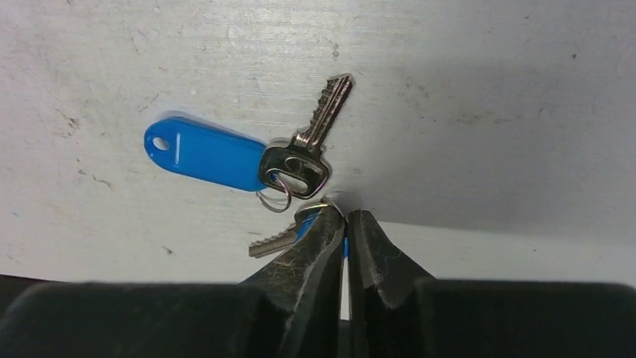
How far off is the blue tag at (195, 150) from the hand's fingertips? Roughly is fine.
0.06 metres
